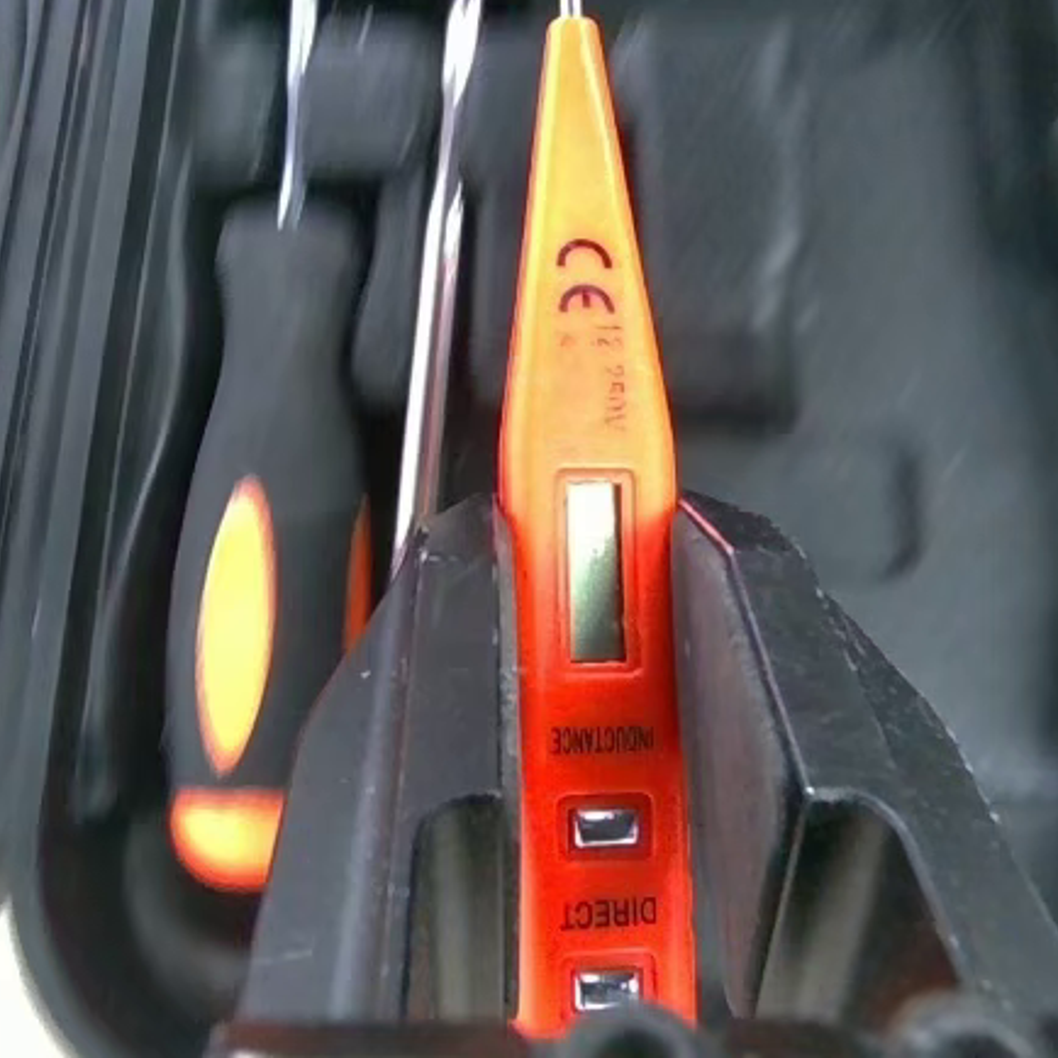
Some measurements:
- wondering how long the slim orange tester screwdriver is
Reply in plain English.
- From one end to the other, the slim orange tester screwdriver is roughly 98 mm.
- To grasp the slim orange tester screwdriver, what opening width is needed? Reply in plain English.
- To grasp the slim orange tester screwdriver, the gripper must open about 15 mm.
